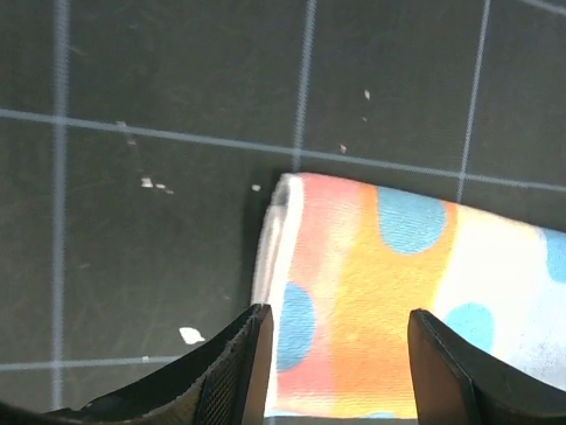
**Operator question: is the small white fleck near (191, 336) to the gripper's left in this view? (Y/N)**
Y

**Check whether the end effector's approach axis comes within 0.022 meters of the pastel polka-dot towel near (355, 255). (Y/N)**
N

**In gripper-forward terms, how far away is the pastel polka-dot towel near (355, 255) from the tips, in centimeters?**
That'd be 6.9 centimeters.

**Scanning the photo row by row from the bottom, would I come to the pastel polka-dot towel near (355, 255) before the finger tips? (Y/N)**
N.

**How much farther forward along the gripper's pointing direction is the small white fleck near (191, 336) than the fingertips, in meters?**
Roughly 0.038 meters ahead of the tips.

